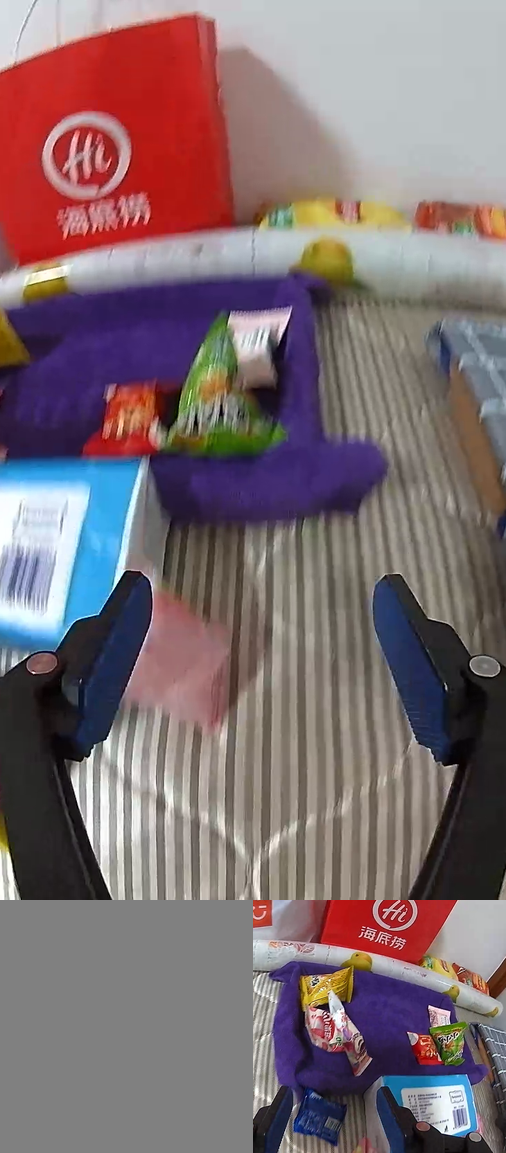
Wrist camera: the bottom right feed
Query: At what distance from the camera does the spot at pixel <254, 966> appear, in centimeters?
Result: Roughly 25.4 cm from the viewpoint.
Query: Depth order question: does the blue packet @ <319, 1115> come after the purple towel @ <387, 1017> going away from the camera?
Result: no
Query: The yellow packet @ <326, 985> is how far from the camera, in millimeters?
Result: Estimated at 253 mm.
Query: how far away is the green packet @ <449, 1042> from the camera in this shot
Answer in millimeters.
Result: Around 317 mm.
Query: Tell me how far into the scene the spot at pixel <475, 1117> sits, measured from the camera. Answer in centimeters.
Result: Somewhere near 22.5 cm.
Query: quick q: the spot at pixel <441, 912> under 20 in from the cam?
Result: yes
